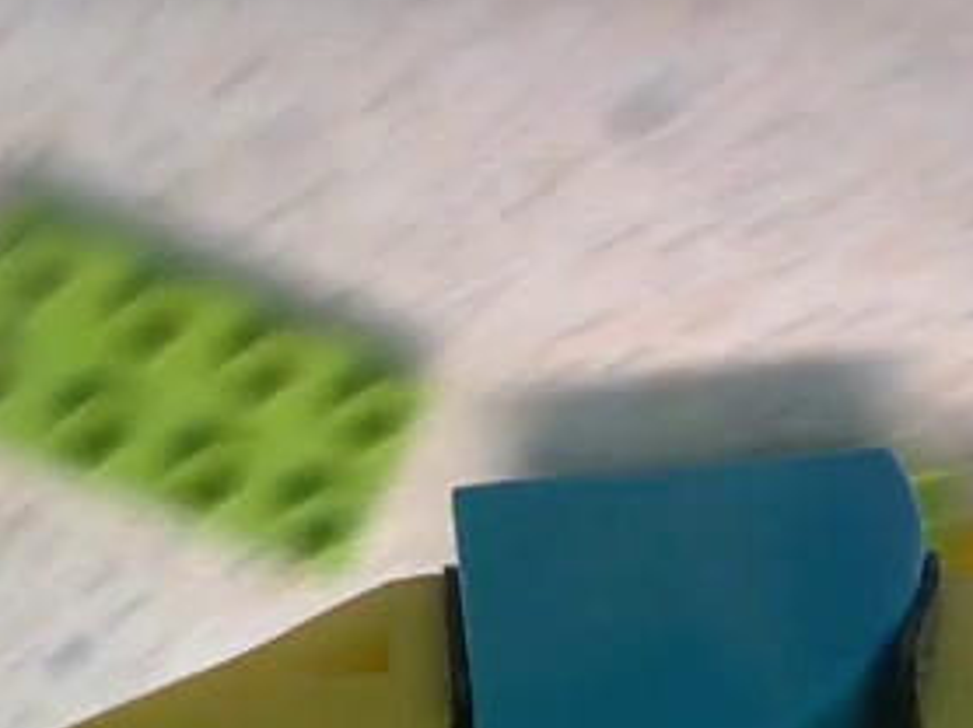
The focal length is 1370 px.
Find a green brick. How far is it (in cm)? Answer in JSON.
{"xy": [89, 351], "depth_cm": 18.2}
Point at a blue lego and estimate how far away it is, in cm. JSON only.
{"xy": [680, 631], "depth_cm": 7.9}
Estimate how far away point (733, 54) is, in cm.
21.8
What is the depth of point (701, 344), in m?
0.218
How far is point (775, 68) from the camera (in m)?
0.220
